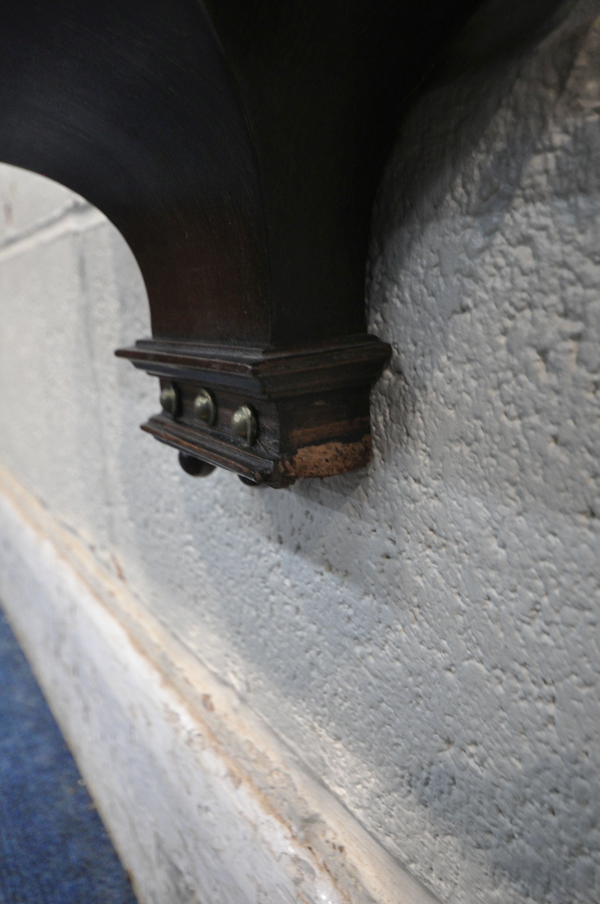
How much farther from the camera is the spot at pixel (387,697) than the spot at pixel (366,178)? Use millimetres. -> About 42 mm
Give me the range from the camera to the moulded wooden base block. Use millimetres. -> About 263 mm
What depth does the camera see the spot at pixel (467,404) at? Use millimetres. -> About 258 mm
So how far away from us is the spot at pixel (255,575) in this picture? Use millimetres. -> About 380 mm
